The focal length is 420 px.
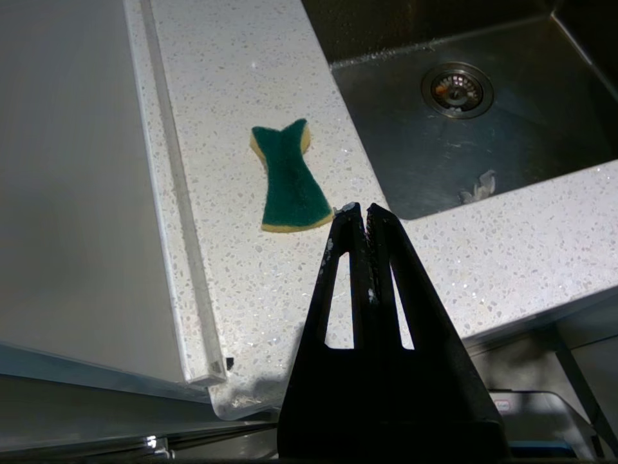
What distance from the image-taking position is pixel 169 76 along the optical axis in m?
0.359

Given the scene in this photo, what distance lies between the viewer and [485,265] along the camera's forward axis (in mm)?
295

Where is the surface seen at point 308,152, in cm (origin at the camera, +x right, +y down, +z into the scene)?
(0.0, -6.2, 33.5)

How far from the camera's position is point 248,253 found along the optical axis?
0.981 ft

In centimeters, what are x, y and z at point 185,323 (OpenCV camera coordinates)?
(-7.8, 5.8, 27.0)

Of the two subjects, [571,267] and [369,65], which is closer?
[571,267]

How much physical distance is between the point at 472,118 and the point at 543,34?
8.27 inches

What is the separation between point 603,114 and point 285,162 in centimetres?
53.4

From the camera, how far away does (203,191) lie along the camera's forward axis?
31.6 cm

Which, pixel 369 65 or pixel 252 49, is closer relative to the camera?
pixel 252 49

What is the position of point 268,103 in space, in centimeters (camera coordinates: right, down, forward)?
(-3.3, -10.6, 35.3)

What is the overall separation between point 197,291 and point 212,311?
0.65 inches

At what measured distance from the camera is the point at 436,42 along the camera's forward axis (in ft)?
2.185

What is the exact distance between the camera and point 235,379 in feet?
0.884

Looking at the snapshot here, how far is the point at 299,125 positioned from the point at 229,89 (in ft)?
0.225

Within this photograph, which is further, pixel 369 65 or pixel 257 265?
pixel 369 65

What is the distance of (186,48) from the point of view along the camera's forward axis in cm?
37.3

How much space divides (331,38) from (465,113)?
224 millimetres

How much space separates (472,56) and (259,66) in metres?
0.436

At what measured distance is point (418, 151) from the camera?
0.602 m

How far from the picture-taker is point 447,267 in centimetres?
29.6
